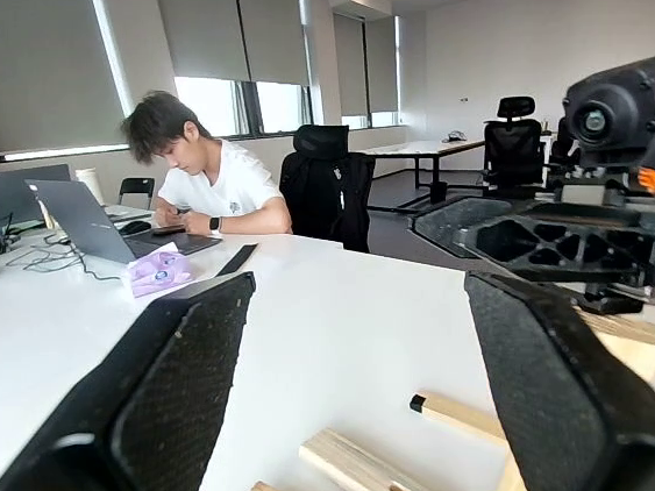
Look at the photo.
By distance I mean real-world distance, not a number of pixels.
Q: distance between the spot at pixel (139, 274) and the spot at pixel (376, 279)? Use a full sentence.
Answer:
The vector from the spot at pixel (139, 274) to the spot at pixel (376, 279) has a length of 15.8 inches.
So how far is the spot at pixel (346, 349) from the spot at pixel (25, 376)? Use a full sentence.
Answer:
distance from the spot at pixel (346, 349) to the spot at pixel (25, 376) is roughly 15.0 inches
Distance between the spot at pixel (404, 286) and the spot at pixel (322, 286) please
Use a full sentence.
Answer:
The spot at pixel (404, 286) and the spot at pixel (322, 286) are 5.6 inches apart.
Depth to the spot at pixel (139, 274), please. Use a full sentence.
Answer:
The distance from the camera to the spot at pixel (139, 274) is 23.7 inches.
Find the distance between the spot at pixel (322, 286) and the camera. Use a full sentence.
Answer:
The z-distance from the camera to the spot at pixel (322, 286) is 24.2 inches.
